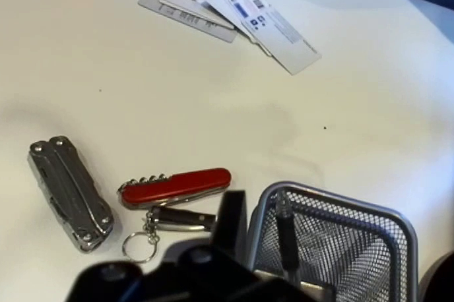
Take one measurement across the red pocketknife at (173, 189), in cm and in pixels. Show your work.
Real size ≈ 8.9 cm
Edge pixels: (119, 197), (229, 181)
Size in the image = √((229 - 119)² + (197 - 181)²) = 111 px
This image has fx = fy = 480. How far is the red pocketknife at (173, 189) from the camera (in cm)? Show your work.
Distance = focal length · real size / size in the image = 480 · 8.9 / 111 = 38.5 cm
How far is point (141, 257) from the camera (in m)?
0.374
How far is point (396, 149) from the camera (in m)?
0.491
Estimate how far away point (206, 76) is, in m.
0.475
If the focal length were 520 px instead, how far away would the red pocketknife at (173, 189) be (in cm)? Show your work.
Distance = focal length · real size / size in the image = 520 · 8.9 / 111 = 41.7 cm
